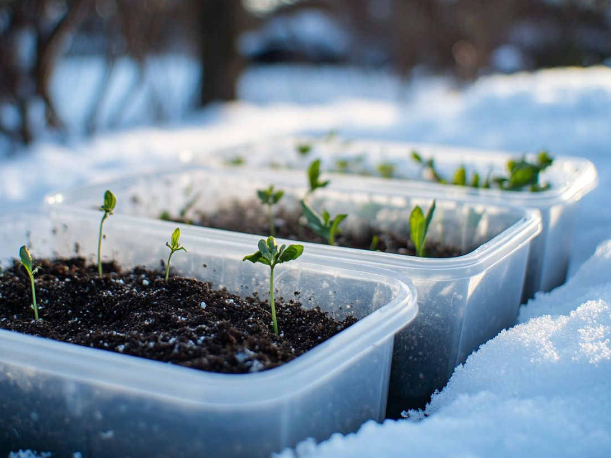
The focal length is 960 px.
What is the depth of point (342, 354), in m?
0.413
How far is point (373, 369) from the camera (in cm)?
43.9
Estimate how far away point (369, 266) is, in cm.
49.1
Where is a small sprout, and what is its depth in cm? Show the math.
Position in the image: (272, 260)
Opposite edges: (275, 239), (275, 335)
Size in the image = 335 - 239 = 96 px
Physical size ≈ 4.6 cm
Depth = focal length × physical size / size in the image = 960 × 4.6 / 96 = 46.0 cm
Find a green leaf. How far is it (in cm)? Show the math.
Position in the image: (417, 227)
Opposite edges: (416, 206), (418, 253)
Size in the image = √((418 - 416)² + (253 - 206)²) = 47 px
Physical size ≈ 2.7 cm
Depth = focal length × physical size / size in the image = 960 × 2.7 / 47 = 55.1 cm
